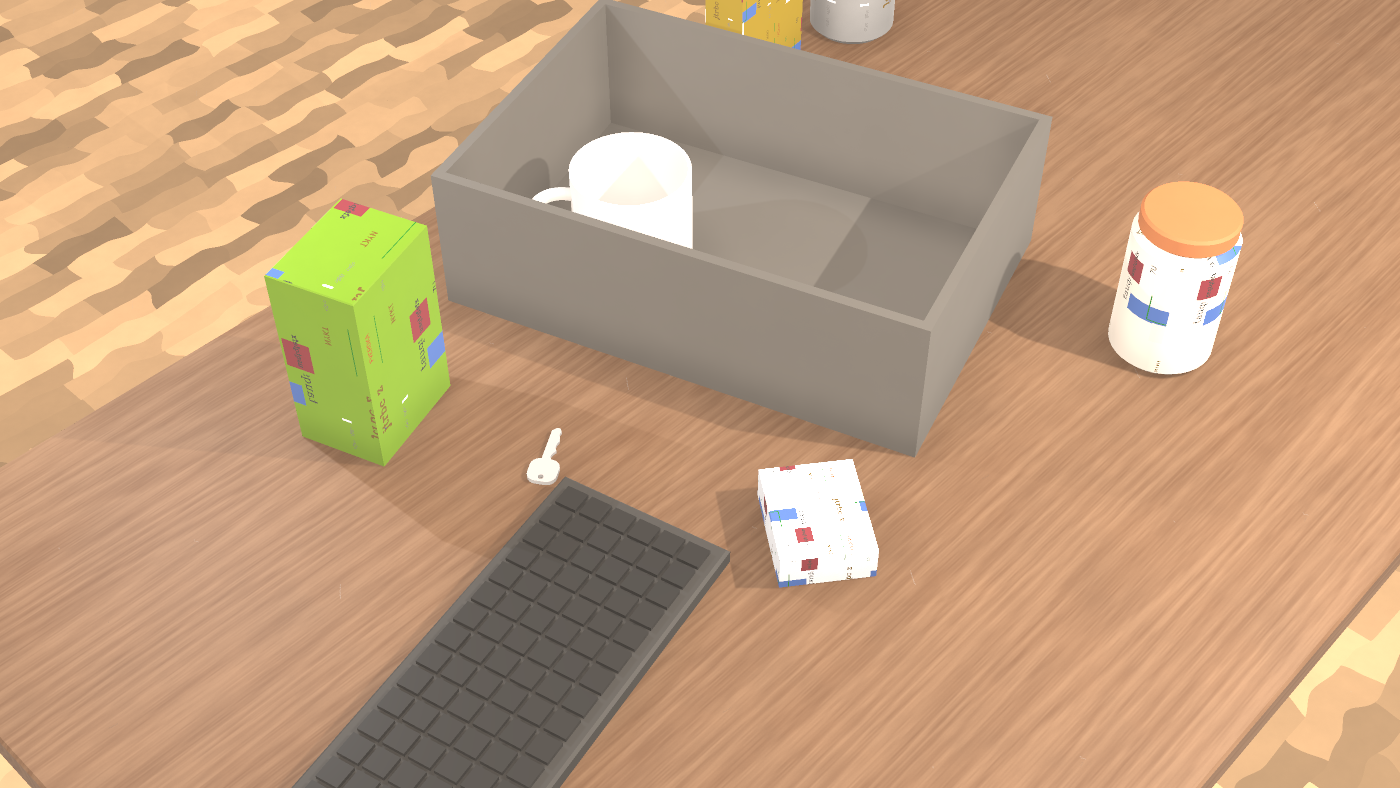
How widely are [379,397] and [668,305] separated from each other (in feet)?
0.69

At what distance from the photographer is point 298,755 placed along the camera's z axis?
1028 mm

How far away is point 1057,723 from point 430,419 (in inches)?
19.03

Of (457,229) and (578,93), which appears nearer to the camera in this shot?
(457,229)

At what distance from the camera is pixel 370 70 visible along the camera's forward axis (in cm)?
291.2

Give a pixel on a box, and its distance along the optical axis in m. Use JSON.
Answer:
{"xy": [360, 330], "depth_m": 1.104}

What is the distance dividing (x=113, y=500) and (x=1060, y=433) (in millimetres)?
657

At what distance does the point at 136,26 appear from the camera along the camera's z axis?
300.8 centimetres

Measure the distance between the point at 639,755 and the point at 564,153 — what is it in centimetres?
56.5

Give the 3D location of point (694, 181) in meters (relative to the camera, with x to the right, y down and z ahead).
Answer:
(-0.005, -0.175, 1.414)

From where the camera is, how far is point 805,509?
1.13 meters

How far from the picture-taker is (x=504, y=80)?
289.0 centimetres

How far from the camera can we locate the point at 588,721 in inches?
40.46

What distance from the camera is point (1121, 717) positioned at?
41.17 inches

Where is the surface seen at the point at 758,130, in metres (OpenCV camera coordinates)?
(0.048, -0.215, 1.404)

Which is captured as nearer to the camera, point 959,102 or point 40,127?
point 959,102

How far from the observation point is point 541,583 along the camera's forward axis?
43.24 inches

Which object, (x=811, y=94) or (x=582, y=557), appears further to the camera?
(x=811, y=94)
